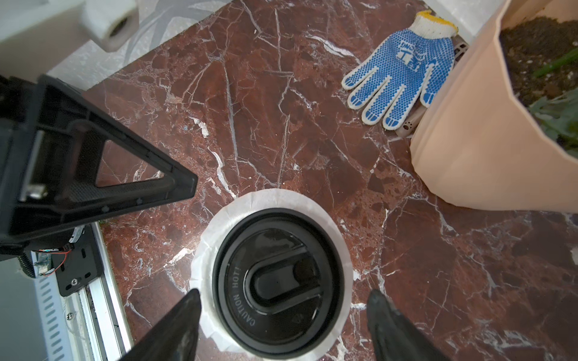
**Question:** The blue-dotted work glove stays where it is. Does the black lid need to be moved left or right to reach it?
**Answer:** Right.

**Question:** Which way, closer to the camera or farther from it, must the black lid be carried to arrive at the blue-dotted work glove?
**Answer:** Farther.

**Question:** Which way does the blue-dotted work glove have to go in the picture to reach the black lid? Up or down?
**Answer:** Down.

